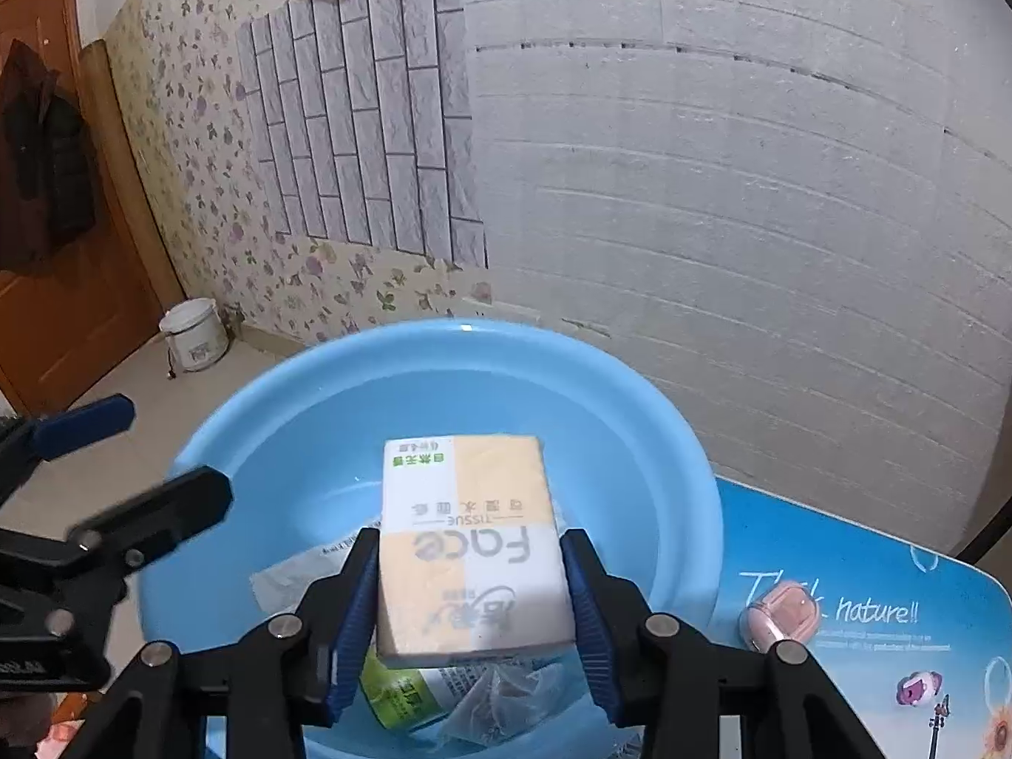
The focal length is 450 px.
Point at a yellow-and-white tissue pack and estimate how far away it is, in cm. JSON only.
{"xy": [471, 550], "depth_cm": 10.7}
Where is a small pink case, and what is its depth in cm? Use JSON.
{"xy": [785, 613], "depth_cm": 17.9}
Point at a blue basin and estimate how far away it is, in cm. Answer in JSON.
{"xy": [656, 431], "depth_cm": 19.9}
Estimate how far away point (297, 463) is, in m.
0.261
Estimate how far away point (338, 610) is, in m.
0.083
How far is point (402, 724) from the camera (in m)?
0.156
